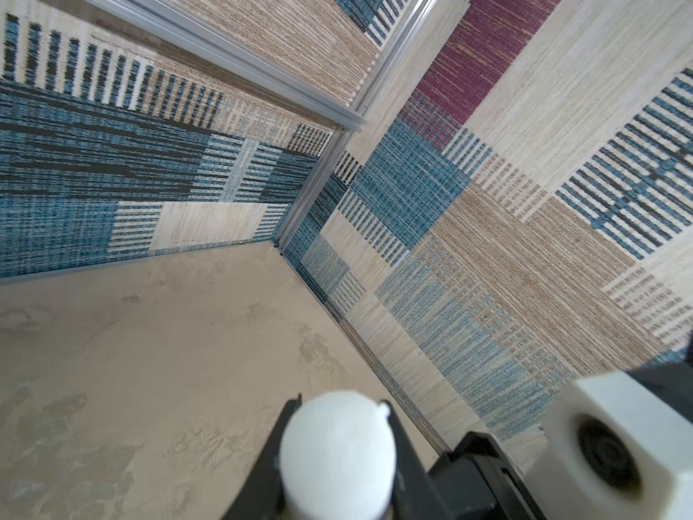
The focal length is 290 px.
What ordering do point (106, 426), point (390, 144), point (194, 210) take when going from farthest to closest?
point (390, 144), point (194, 210), point (106, 426)

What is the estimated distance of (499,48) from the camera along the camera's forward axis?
1.736 ft

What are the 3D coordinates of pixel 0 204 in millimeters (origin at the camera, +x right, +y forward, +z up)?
(-426, 344, 64)

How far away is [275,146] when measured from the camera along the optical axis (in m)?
0.603

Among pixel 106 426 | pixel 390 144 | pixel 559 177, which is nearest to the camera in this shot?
pixel 106 426

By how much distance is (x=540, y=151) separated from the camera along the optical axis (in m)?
0.522

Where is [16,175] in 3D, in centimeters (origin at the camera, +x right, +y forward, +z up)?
(-39.8, 33.7, 9.5)

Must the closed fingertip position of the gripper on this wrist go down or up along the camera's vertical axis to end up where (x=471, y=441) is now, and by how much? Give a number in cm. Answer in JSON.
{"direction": "down", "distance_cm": 4.6}

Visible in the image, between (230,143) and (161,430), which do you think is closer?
(161,430)

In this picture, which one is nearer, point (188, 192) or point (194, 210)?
point (188, 192)

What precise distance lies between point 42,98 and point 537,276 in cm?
75.8

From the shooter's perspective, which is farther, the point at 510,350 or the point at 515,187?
the point at 510,350

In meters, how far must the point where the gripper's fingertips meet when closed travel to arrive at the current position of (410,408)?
0.713

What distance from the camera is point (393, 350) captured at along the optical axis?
2.425 feet

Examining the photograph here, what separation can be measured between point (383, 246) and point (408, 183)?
15.1 centimetres

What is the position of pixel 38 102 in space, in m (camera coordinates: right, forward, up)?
(-0.339, 0.305, 0.163)

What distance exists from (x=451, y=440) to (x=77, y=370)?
719mm

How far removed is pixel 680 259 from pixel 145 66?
0.796 m

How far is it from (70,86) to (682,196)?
826 millimetres

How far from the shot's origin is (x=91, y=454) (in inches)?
12.76

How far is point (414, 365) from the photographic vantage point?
2.348 feet

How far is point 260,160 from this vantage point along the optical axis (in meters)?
0.603

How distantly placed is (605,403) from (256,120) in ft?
1.867

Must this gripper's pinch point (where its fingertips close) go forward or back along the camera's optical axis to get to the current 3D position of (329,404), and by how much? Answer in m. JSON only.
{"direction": "back", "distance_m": 0.031}

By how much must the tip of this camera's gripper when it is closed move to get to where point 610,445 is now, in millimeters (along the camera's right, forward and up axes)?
(85, -1, -6)

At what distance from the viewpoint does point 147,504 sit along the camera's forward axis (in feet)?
1.074

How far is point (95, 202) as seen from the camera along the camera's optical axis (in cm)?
42.4
